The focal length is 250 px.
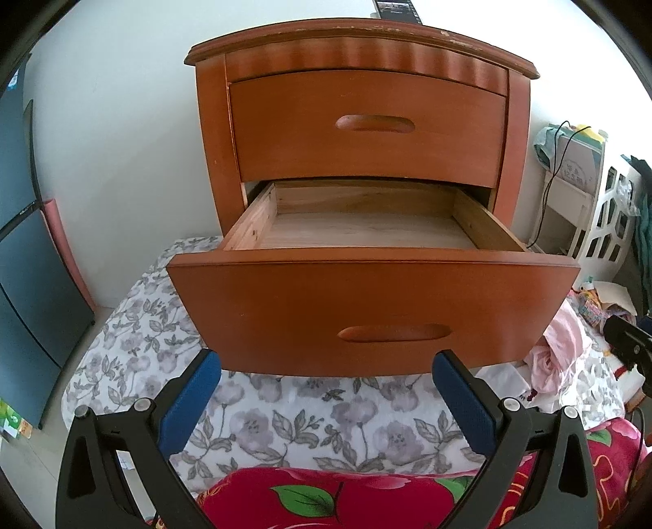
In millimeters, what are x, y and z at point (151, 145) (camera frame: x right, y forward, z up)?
(-590, 608, 448)

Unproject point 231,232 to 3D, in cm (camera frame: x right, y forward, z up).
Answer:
(-10.9, 27.1, 5.3)

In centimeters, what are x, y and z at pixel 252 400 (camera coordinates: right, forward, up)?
(-11.5, 34.5, -19.0)

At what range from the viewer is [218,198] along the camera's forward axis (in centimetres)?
33.4

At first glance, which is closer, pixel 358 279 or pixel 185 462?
pixel 358 279

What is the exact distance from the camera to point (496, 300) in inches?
7.00

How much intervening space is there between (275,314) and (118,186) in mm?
1003

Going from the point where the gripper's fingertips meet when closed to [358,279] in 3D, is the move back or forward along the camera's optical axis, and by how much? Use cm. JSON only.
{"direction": "forward", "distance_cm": 4.1}

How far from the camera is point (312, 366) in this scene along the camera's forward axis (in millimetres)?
240

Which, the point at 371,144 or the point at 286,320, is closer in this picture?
the point at 286,320

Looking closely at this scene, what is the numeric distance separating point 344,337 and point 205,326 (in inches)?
4.98

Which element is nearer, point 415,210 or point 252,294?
point 252,294

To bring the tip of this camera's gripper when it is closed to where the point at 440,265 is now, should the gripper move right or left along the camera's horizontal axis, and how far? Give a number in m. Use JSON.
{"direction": "right", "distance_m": 0.079}

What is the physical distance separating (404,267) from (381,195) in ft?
1.026

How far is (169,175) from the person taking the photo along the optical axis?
678 millimetres

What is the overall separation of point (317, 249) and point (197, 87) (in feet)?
0.968

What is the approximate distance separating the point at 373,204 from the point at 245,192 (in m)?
0.233

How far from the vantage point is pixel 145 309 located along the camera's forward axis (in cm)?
50.9

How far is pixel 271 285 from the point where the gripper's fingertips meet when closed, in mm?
68

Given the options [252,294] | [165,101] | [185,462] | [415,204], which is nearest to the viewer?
[252,294]

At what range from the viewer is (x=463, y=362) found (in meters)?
0.231

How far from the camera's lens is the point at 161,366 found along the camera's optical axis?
384mm

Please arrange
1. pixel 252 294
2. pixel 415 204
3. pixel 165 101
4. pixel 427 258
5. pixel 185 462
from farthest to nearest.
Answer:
pixel 165 101 > pixel 415 204 > pixel 185 462 > pixel 252 294 > pixel 427 258

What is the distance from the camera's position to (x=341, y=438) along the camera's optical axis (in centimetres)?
29.6

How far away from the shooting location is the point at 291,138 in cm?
28.6

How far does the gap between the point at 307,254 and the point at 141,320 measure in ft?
1.771

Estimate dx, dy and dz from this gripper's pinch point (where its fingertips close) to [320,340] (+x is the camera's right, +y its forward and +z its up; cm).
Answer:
(-0.4, 8.2, -1.9)
